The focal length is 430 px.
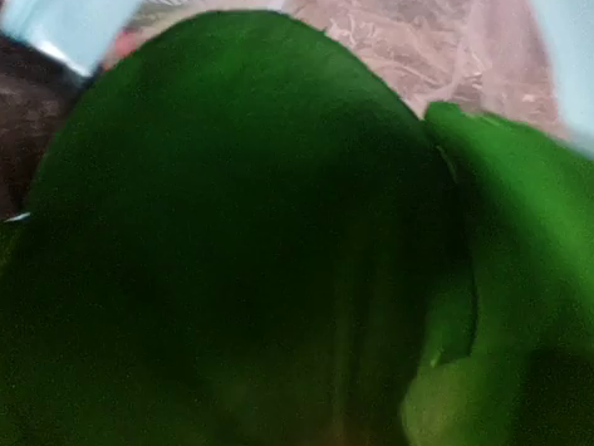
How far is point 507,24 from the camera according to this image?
280 mm

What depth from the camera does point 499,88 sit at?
27.5 cm

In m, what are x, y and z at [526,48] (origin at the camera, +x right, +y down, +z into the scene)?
(0.170, -0.133, 0.273)

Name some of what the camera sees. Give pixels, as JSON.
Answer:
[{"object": "leaves", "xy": [250, 256]}]

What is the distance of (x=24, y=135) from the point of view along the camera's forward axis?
35 millimetres

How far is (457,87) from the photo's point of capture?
0.935ft

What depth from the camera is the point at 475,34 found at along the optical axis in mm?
287

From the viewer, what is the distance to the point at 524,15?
278 millimetres

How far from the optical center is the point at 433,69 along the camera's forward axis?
0.293 m

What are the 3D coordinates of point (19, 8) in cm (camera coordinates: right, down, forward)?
(-2.7, -2.1, 3.3)

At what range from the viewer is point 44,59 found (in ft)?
0.117
